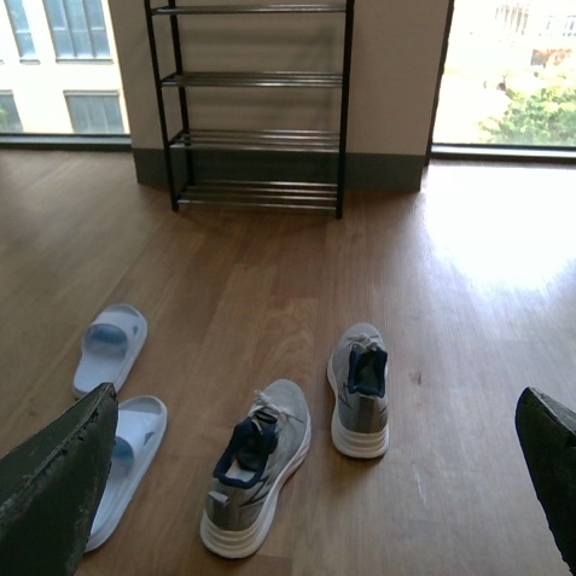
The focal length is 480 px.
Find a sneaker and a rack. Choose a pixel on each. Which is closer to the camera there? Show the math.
Sneaker: at (268, 446), depth ~ 55.7 cm
Rack: at (185, 147), depth ~ 148.3 cm
Comparison: 55.7 < 148.3
Closer to the camera: sneaker
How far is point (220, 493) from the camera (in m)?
0.56
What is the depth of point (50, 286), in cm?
107.0
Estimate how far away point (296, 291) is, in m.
1.07
